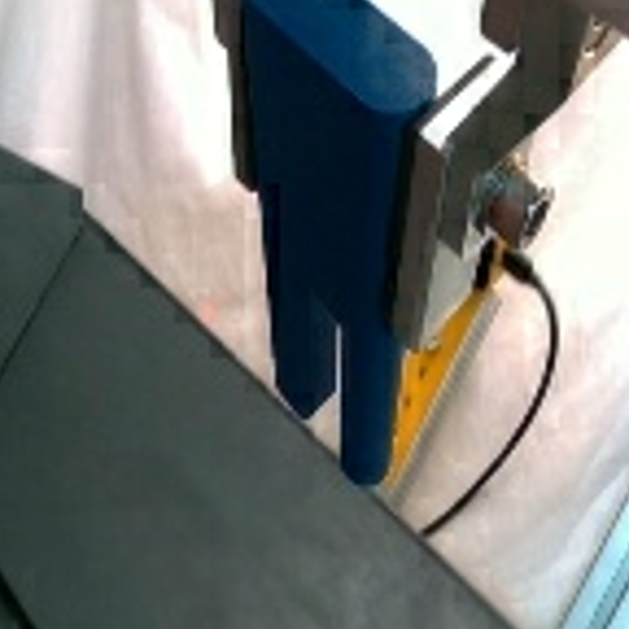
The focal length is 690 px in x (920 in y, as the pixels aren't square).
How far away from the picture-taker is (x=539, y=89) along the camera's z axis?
102 millimetres

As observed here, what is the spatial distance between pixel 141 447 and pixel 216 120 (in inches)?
11.01

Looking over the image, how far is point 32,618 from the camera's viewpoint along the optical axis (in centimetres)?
40.2

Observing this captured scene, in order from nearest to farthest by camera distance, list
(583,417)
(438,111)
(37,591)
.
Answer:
(438,111), (37,591), (583,417)

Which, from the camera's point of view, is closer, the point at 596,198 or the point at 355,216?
the point at 355,216

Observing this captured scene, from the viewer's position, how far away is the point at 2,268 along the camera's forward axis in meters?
0.521

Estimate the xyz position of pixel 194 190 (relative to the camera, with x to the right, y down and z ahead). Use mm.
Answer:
(-114, -88, 655)

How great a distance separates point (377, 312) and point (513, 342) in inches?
17.01

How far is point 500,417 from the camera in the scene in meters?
0.537

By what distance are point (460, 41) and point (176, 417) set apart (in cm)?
33.5

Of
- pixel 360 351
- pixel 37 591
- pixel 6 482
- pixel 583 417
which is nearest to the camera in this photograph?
pixel 360 351

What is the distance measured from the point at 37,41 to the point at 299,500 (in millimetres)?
561

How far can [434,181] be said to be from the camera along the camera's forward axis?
10.8 cm

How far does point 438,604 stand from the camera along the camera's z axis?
42.4 centimetres

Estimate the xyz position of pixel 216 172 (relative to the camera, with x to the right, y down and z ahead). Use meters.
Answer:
(-0.092, -0.100, 0.649)

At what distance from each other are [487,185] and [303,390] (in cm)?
8.4

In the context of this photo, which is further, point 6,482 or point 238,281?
point 238,281

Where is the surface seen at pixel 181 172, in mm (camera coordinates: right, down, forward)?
(-129, -102, 665)

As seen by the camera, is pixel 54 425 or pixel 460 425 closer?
pixel 54 425

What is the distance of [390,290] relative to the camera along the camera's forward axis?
131 millimetres

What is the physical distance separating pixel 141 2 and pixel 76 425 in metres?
0.379

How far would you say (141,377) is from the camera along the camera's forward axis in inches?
20.08

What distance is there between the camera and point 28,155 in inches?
30.39
